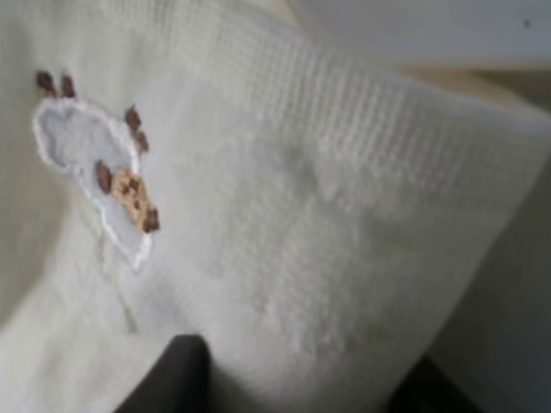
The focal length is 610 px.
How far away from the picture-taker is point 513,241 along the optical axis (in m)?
0.107

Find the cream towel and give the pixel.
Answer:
(280, 207)

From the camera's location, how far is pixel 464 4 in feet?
0.355

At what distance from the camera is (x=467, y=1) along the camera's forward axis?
0.108m

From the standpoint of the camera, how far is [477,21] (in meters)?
0.107

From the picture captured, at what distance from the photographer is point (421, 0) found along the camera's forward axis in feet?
0.373
